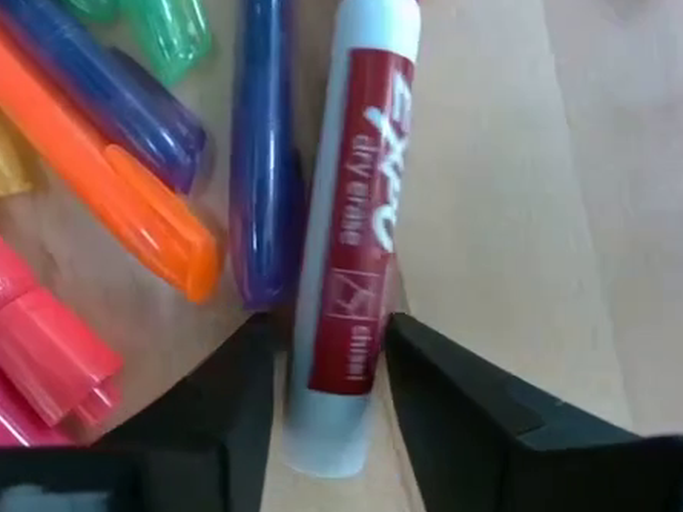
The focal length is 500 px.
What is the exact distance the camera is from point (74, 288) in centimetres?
9.8

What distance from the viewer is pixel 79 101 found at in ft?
0.301

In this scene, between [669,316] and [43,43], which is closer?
[43,43]

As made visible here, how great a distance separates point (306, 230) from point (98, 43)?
5.5cm

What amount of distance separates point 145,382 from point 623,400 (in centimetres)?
10.4

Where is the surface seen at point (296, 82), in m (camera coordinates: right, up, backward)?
(-0.009, 0.035, -0.099)

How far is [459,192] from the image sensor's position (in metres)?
0.109

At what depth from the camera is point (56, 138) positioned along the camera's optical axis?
89 millimetres

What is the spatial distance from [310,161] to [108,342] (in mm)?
56

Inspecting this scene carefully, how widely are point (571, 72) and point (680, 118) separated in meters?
0.026

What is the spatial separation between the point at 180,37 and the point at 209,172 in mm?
27

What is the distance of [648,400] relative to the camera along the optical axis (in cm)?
11.7

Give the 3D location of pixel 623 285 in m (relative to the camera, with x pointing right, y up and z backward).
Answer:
(0.061, -0.006, -0.115)

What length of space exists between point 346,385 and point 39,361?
57 mm

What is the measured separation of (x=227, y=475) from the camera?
0.057 metres

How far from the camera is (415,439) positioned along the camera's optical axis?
94 mm

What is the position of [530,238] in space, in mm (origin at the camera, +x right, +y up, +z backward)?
(40, 4, -111)

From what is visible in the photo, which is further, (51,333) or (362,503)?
(362,503)

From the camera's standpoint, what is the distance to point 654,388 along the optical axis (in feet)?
0.384

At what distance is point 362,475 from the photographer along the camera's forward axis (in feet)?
0.357
